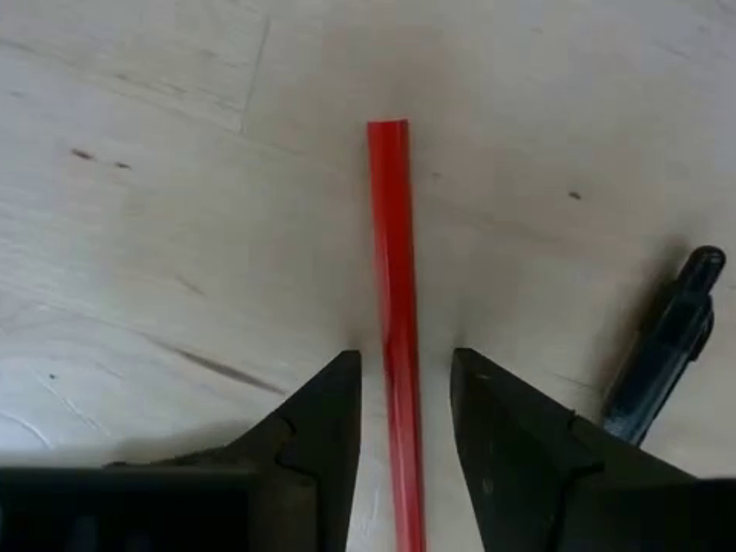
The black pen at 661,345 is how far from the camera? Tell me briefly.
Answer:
About 10.4 cm from the camera.
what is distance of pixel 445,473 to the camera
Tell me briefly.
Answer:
Looks like 12.3 cm.
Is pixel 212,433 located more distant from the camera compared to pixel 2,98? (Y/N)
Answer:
Y
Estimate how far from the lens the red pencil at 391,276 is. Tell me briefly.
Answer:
Maybe 10.1 cm.
